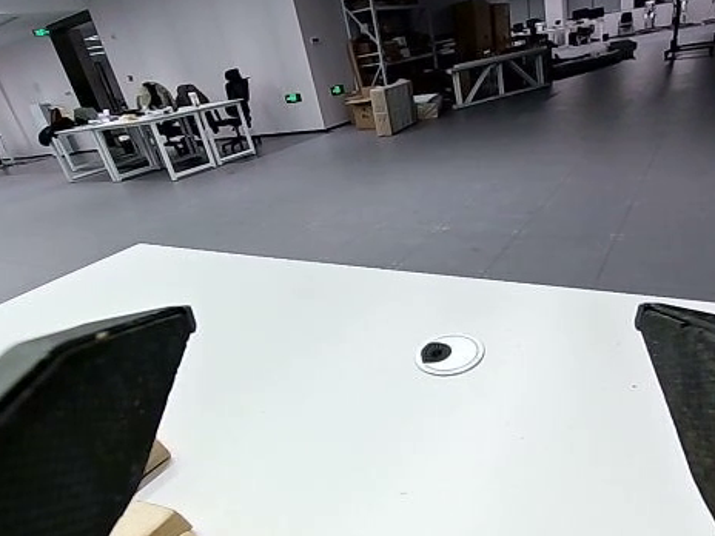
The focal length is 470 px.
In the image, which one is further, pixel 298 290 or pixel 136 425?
pixel 298 290

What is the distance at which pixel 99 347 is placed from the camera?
7.2cm

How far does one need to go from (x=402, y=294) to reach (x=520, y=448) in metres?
0.244

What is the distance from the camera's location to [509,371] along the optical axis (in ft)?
1.147

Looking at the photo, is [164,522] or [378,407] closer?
[164,522]

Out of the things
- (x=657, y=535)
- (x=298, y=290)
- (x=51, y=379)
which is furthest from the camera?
(x=298, y=290)

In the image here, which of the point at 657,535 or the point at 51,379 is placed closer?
the point at 51,379

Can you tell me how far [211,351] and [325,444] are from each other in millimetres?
208

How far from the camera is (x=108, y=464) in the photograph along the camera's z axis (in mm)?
73

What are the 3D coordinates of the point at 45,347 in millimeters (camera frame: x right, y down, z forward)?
(-41, 11, 67)

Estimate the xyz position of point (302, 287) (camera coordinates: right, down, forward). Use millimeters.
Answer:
(-66, 24, 585)

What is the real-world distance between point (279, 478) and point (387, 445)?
0.074 m

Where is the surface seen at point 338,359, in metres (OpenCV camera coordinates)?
(-0.017, 0.083, 0.420)

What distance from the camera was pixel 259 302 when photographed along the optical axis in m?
0.571

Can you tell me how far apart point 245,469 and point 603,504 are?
0.228 meters

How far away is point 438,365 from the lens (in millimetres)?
377

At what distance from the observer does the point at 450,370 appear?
367 mm

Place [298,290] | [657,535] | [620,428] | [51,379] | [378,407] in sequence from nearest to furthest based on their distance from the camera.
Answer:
[51,379] < [657,535] < [620,428] < [378,407] < [298,290]

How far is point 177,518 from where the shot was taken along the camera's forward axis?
28.1 centimetres

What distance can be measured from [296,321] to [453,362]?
0.643 ft

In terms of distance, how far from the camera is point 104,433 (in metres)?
0.072

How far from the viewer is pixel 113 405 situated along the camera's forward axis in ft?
0.246

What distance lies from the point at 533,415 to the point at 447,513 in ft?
0.307
